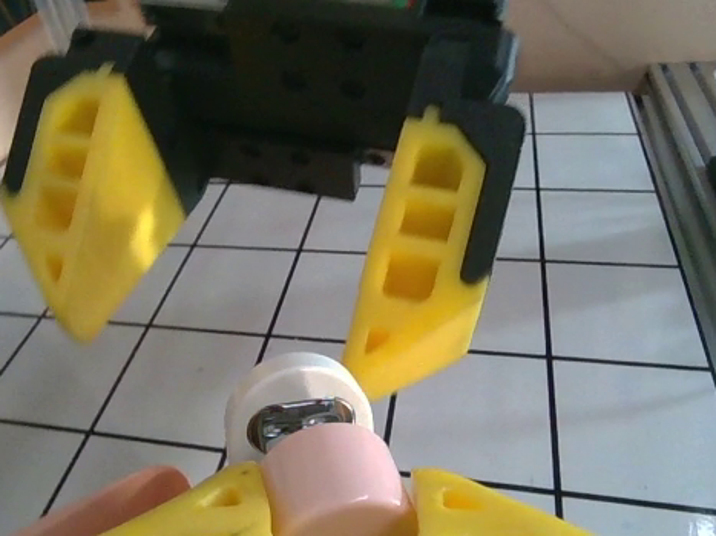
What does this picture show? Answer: It shows a close view of yellow and black robot gripper fingers near a pink and white object, above a white tiled surface.
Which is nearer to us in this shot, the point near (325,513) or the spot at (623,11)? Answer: the point near (325,513)
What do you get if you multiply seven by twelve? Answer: Eighty-four
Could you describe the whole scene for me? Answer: A black gripper with two hollowed yellow fingers hangs over a white tiled surface with dark grout lines. Below it, a rounded white object with a shiny metallic part sits behind a glossy pink piece, which is between two more yellow tips at the bottom edge. A metal rail runs along the right side, and a plain beige surface is visible at the back.
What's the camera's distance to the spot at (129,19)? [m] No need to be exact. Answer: around 0.79 metres
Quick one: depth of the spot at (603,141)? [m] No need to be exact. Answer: around 0.61 metres
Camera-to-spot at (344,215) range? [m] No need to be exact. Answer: around 0.56 metres
